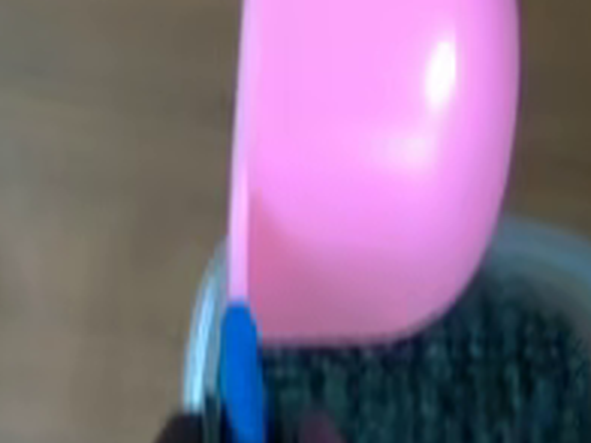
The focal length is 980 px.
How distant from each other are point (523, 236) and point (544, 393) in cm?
5.9

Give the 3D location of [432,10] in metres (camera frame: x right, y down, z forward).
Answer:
(0.015, -0.024, 0.109)

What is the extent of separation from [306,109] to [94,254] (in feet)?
1.091

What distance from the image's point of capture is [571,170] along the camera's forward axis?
45.1cm

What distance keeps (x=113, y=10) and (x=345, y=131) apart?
0.368 metres

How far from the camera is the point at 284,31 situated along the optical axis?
0.350 feet

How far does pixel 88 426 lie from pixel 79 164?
0.112 metres

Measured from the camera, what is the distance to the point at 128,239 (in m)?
0.429

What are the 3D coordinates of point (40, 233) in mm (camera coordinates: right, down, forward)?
(-112, 4, 427)

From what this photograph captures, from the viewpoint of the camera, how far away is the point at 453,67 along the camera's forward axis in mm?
109

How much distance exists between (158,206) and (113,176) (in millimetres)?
25

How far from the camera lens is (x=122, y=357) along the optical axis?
0.418m

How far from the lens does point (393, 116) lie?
4.26 inches

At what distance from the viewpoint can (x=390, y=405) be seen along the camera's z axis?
36.7 cm

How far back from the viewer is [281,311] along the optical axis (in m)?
0.116

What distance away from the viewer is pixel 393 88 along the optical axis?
10.8cm

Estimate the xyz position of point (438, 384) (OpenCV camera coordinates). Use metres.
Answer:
(0.052, 0.058, 0.370)
